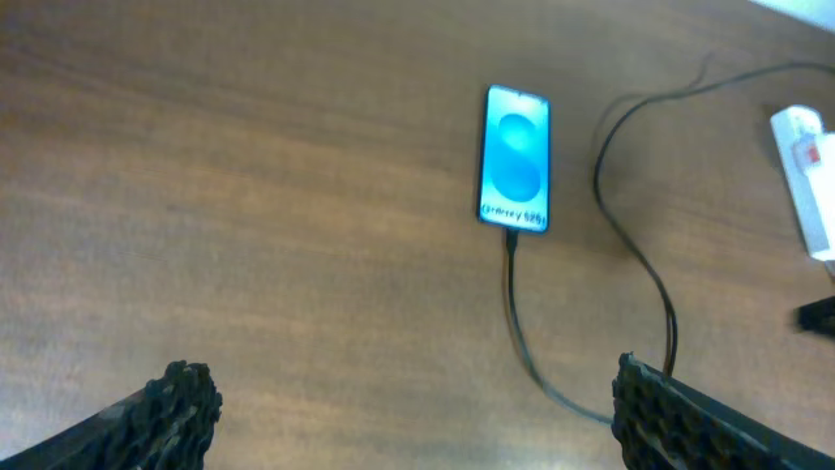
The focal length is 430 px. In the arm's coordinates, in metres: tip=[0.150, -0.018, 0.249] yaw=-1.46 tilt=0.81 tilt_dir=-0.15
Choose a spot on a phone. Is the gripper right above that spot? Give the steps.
Phone: pixel (514, 191)
Spot straight below the gripper: (326, 378)
Gap right in the image ≈ 0.170 m
Gap up in the image ≈ 0.179 m
Image right, in the arm's axes = (cos(yaw), sin(yaw)) = (cos(-1.46), sin(-1.46)) = (0.111, -0.994)
Image up, in the arm's axes = (-sin(yaw), cos(yaw)) = (0.994, 0.111)
Move = gap right · image right + gap up · image up = 0.170 · (0.111, -0.994) + 0.179 · (0.994, 0.111) = (0.197, -0.149) m
Goal = tip + move = (0.150, -0.018) + (0.197, -0.149) = (0.347, -0.167) m
Distance to move = √(0.197² + (-0.149)²) = 0.247 m
Lined up (within 0.02 m)? 0.247 ≥ 0.02, so no
